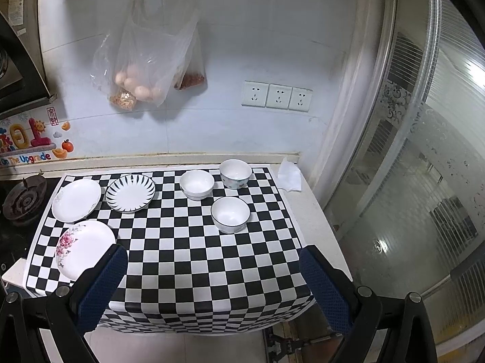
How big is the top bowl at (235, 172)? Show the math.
True span: about 10.8 cm
Edges: (233, 158), (239, 188)
Apparent span = sqrt((239 - 233)^2 + (188 - 158)^2) = 31 px
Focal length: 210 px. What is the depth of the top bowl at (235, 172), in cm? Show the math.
Distance from the camera = focal length * true span / apparent span = 210 * 10.8 / 31 = 73.2 cm
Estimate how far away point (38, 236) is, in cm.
50.2
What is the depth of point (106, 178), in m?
0.73
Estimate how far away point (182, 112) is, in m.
0.67
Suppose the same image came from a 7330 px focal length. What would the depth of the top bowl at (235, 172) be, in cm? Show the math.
Distance from the camera = focal length * true span / apparent span = 7330 * 10.8 / 31 = 2553.7 cm
